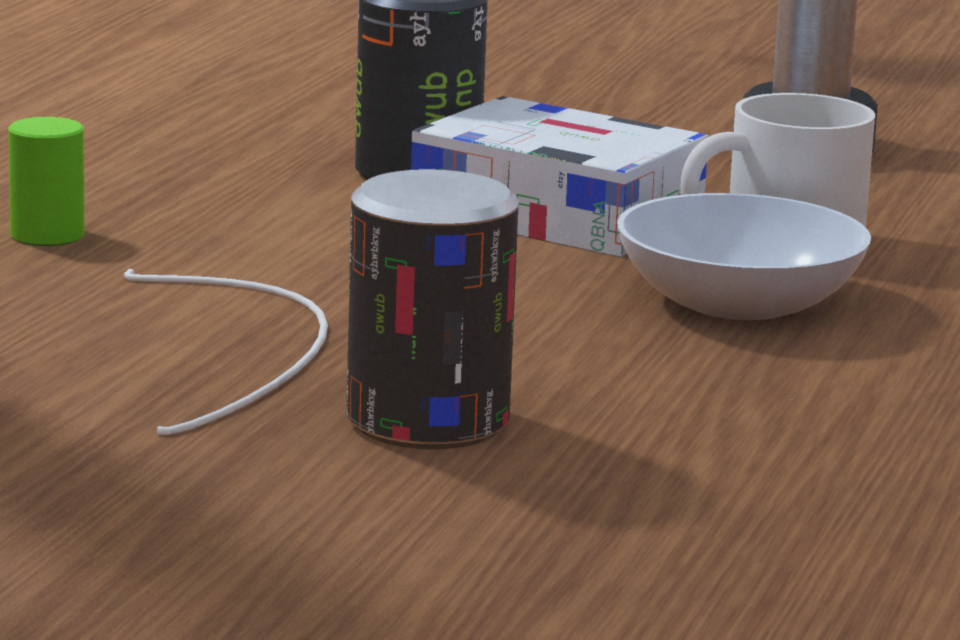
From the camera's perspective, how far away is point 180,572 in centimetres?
116.0

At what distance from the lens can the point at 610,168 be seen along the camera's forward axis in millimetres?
1562

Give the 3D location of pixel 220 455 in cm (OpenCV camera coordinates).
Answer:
(-11.4, 5.9, 128.0)

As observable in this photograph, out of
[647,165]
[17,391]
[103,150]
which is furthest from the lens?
[103,150]

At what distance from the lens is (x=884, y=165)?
5.796 feet

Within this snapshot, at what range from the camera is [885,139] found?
1.824 metres

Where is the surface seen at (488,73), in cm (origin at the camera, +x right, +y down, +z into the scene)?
(0.6, -16.4, 194.7)

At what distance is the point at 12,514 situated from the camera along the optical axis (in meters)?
1.209

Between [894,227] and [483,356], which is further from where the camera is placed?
[894,227]

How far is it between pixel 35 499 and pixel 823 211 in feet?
1.632

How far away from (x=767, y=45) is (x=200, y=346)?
0.751m

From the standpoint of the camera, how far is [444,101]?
166.3 centimetres

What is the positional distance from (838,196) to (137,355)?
0.400m

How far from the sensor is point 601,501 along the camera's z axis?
49.05 inches

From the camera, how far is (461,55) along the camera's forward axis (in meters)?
1.659

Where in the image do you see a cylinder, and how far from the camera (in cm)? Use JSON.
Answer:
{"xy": [46, 181], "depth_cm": 154.3}

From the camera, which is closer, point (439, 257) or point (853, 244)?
point (439, 257)

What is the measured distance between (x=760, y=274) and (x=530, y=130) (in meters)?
0.237
